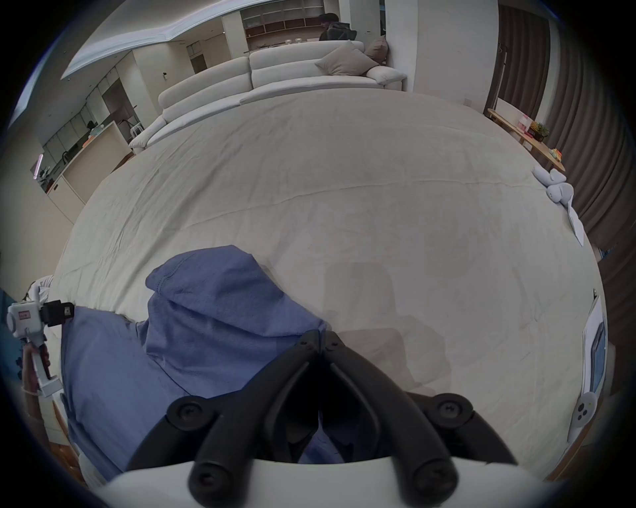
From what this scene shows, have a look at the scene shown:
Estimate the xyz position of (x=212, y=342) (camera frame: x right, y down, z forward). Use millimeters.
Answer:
(-91, 76, 135)

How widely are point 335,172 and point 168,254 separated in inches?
9.12

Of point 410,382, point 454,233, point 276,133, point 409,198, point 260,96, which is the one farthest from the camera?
point 260,96

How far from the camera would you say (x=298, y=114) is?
13.69 inches

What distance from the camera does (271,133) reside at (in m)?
0.305

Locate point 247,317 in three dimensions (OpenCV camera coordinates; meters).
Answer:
(-0.055, 0.050, 0.138)

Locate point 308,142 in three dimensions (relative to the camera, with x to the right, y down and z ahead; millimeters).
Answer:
(-15, -181, 270)

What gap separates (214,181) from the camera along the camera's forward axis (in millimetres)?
243

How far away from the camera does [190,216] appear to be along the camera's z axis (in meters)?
0.211

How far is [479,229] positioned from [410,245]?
0.100 metres

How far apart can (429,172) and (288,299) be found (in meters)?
0.236

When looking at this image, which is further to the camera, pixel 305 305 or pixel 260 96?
pixel 260 96

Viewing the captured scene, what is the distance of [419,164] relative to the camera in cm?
22.1

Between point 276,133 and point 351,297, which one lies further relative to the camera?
point 276,133

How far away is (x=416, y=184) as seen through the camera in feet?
0.658

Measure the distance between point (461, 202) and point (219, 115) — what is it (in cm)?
73.4

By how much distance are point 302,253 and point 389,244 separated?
80 millimetres

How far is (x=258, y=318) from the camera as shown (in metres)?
0.138

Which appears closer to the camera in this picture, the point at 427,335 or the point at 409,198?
the point at 427,335

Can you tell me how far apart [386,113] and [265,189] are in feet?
1.110

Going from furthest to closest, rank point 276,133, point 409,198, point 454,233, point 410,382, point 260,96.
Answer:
1. point 260,96
2. point 276,133
3. point 409,198
4. point 454,233
5. point 410,382

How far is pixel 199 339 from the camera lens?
0.137 meters

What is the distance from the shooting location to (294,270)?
6.31 inches
